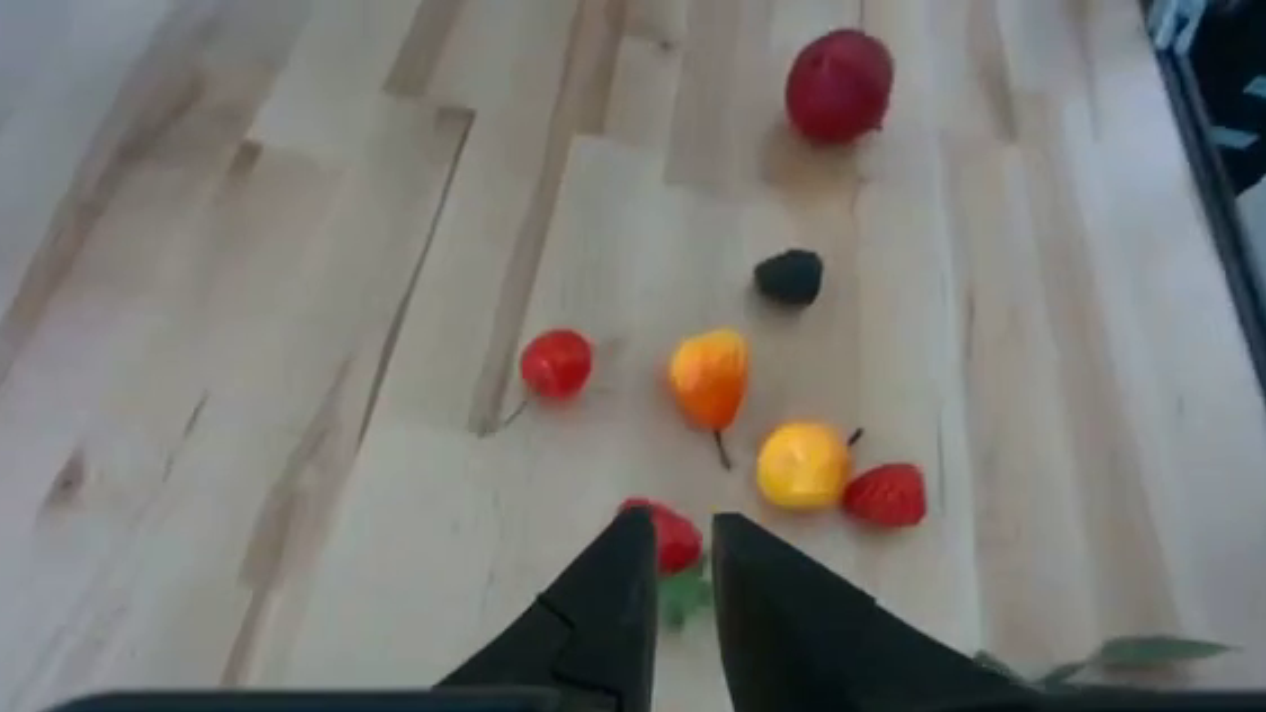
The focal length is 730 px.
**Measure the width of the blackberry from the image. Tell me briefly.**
Something like 2.7cm.

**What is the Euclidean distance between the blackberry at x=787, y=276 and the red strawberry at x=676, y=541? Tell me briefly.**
Around 12.3cm, point to point.

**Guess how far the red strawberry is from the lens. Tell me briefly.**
Roughly 22.1cm from the viewpoint.

